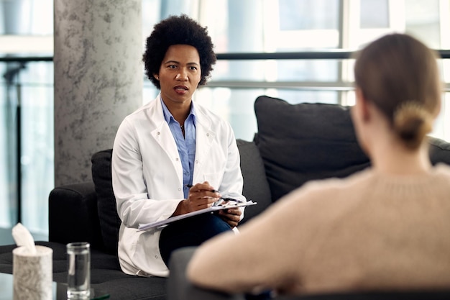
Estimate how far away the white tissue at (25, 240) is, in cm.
321.8
